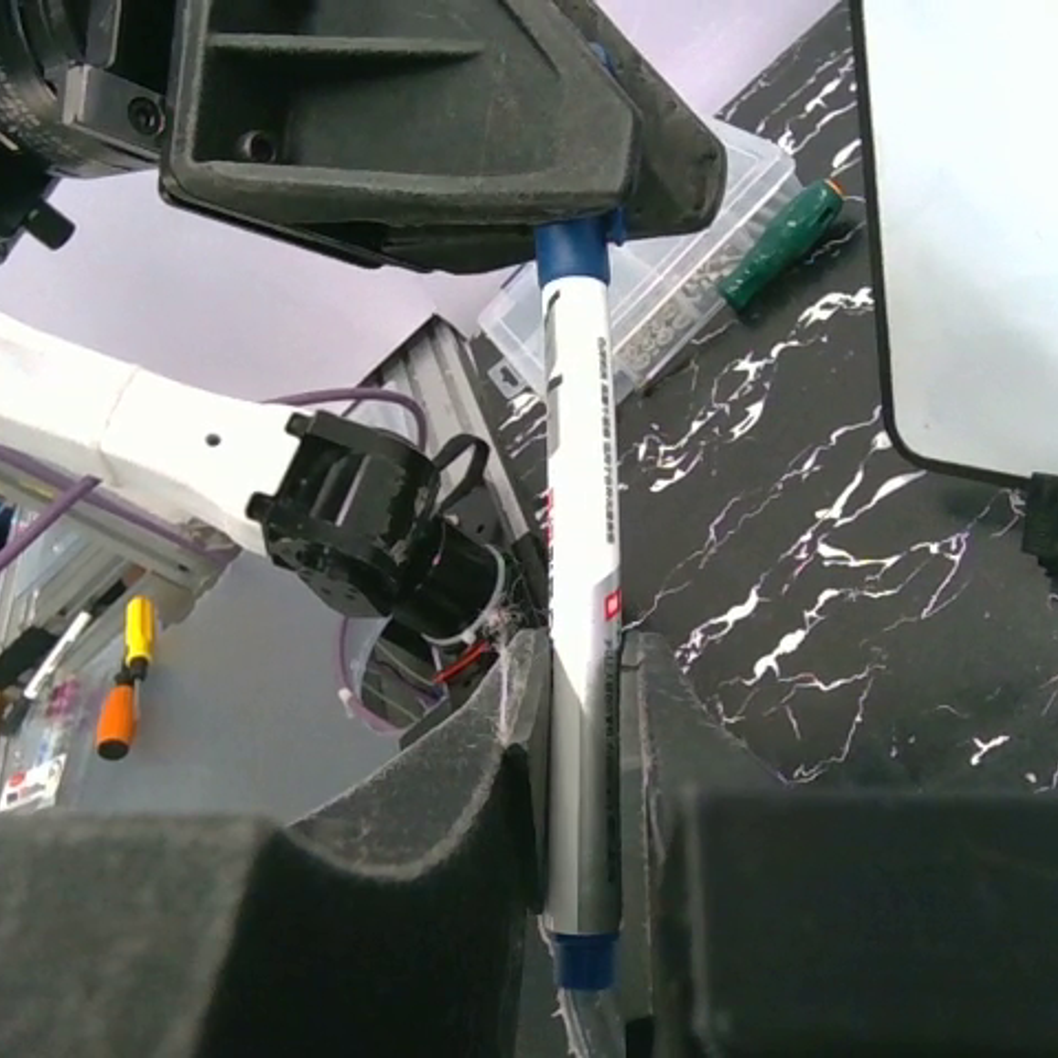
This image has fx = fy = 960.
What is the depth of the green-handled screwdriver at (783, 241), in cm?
52.9
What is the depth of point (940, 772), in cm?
36.0
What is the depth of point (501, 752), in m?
0.094
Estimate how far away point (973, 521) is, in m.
0.405
